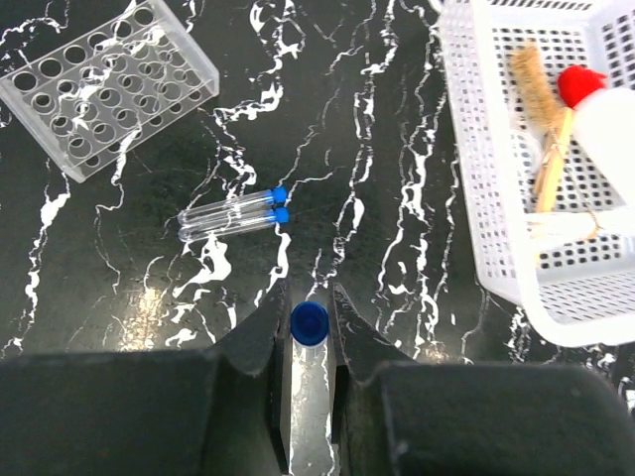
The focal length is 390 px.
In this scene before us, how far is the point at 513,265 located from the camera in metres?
0.263

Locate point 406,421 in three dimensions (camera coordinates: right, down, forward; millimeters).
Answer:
(11, 22, 48)

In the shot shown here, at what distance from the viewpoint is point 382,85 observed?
1.197ft

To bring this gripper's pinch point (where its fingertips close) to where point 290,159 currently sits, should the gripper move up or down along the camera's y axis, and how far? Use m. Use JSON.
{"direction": "up", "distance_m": 0.091}

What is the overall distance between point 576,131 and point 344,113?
234 mm

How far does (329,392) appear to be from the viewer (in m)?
0.316

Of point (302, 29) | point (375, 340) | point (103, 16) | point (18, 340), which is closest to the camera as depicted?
point (375, 340)

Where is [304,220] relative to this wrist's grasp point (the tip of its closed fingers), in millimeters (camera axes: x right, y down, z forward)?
(-11, -37, 184)

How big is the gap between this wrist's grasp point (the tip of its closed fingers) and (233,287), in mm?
178

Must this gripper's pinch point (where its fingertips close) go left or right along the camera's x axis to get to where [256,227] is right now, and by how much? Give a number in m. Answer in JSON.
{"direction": "left", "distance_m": 0.050}

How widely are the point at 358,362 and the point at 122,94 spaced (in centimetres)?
31.5

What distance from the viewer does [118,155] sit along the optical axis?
0.300 m

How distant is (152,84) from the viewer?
0.312 metres

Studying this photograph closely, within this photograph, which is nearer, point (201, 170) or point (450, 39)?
point (201, 170)

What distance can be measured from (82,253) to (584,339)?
1.204ft

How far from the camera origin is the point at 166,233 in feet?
1.002

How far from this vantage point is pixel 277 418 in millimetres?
85

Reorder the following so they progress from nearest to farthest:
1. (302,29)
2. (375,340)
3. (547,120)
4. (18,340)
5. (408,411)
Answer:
(408,411)
(375,340)
(18,340)
(302,29)
(547,120)

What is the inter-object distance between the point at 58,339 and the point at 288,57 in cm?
29.6

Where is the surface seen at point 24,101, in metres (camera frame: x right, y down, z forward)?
(-0.221, -0.105, 0.287)

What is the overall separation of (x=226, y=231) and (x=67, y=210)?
119 millimetres

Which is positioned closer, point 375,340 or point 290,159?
point 375,340

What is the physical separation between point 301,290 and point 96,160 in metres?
0.190

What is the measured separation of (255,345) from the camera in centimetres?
8.5

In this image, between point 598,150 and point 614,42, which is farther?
point 614,42

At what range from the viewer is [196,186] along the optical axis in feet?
1.033

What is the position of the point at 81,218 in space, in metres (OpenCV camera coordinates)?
(-0.181, -0.018, 0.292)
